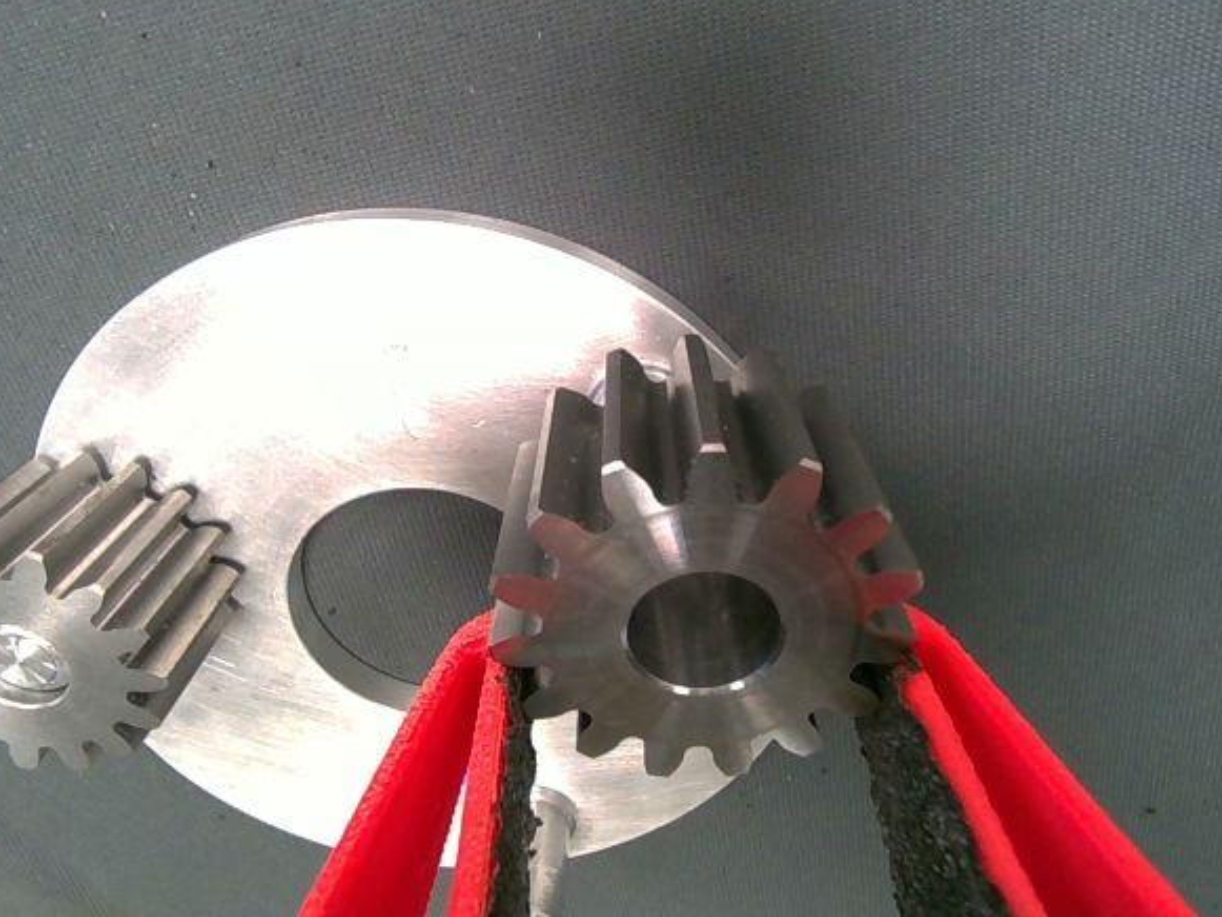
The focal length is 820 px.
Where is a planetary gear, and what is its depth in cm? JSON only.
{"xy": [703, 558], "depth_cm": 7.4}
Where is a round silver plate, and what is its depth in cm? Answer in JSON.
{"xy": [333, 360], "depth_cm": 12.0}
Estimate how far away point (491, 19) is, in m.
0.11
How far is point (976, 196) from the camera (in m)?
0.12
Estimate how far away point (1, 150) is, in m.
0.12
